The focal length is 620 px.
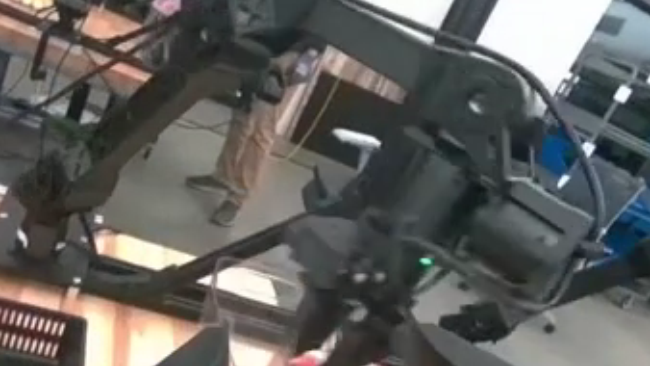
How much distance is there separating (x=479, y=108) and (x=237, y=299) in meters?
0.504

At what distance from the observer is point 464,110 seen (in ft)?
1.497

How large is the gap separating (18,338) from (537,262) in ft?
1.589

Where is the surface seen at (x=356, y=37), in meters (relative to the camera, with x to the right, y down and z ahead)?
(0.023, -0.113, 0.508)

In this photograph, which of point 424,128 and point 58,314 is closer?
point 424,128

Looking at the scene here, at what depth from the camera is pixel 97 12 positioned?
7.055 ft

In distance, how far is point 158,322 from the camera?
759 millimetres

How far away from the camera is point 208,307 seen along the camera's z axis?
31.19 inches

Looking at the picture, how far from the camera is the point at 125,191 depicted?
311.5 centimetres

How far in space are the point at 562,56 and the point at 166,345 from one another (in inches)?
170.78

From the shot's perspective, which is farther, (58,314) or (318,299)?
(58,314)

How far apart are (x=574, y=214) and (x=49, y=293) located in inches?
22.67

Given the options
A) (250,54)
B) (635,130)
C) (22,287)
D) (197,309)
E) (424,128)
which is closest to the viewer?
(424,128)

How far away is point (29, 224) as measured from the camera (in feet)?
2.336

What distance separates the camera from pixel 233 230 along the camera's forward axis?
10.730 ft

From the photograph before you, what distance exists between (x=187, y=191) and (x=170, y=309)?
277.1 cm

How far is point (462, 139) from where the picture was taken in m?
0.457

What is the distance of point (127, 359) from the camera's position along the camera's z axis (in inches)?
26.26

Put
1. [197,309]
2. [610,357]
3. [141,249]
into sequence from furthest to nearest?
[610,357]
[141,249]
[197,309]

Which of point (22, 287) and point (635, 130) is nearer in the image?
point (22, 287)

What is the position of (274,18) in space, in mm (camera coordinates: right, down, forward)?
(-45, -139, 543)

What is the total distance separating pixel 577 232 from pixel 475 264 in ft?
0.232

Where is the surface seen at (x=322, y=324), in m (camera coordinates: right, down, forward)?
(-0.003, 0.116, 0.503)
